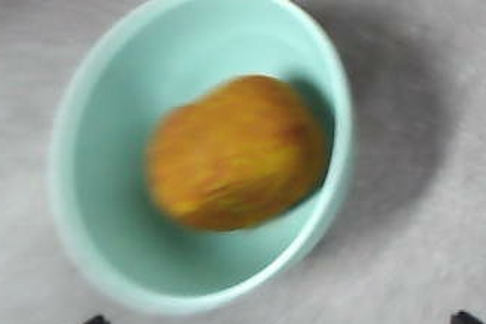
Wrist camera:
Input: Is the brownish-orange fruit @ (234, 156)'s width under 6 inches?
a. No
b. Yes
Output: b
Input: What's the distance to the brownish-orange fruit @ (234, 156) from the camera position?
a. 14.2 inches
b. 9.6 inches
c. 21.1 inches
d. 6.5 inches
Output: b
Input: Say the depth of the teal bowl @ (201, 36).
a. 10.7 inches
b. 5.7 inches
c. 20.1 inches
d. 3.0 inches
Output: a
